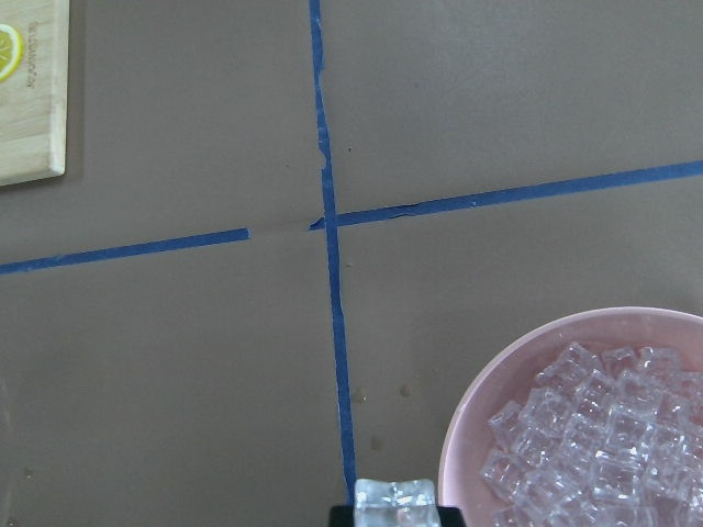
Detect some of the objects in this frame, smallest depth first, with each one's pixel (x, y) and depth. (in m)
1. pink bowl: [468, 439], 0.308 m
2. wooden cutting board: [33, 97], 0.485 m
3. lemon slice: [11, 48], 0.496 m

